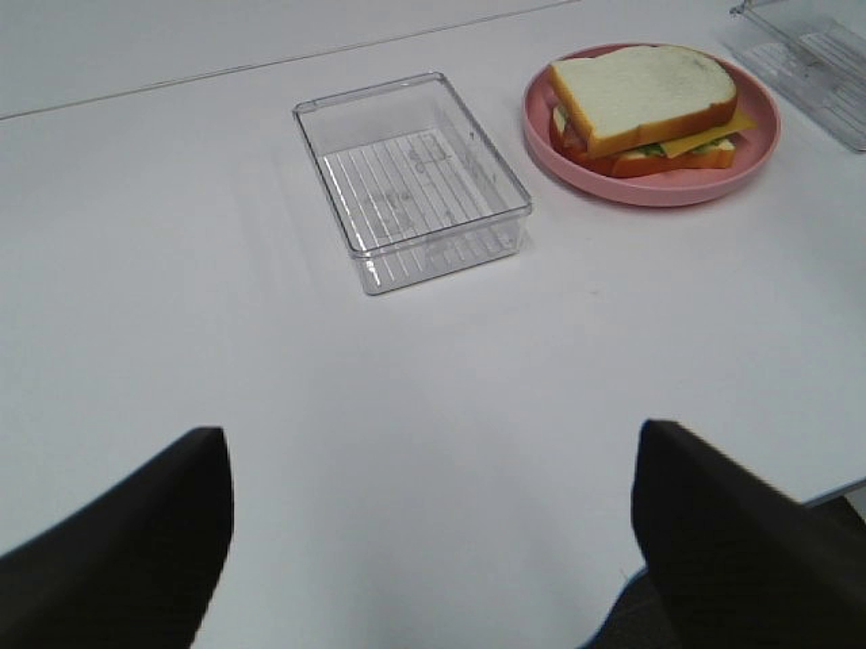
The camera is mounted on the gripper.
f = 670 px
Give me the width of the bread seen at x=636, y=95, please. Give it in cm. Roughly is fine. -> 14 cm
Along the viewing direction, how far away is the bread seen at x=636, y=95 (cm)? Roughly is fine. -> 54 cm
